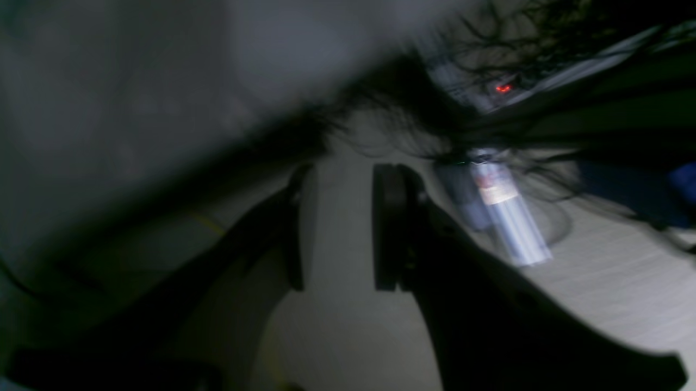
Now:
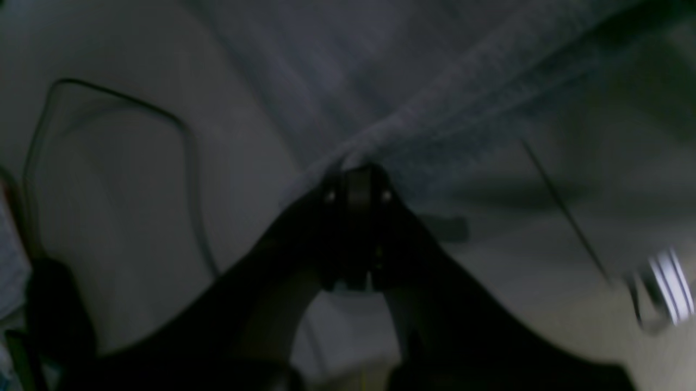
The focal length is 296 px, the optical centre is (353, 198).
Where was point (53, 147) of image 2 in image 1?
out of view
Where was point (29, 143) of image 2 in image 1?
out of view
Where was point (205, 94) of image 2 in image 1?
out of view
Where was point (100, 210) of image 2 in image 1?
out of view
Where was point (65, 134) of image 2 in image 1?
out of view
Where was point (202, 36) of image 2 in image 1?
out of view
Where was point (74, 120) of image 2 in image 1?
out of view
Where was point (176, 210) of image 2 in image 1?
out of view
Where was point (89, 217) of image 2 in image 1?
out of view
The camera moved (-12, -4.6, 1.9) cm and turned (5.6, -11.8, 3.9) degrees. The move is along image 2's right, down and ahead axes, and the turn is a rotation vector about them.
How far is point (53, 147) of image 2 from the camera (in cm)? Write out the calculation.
In image 1: out of view, so can't triangulate
Estimated depth ≈ 26.4 cm
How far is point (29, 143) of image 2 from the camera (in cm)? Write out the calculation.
In image 1: out of view, so can't triangulate
Estimated depth ≈ 28.1 cm
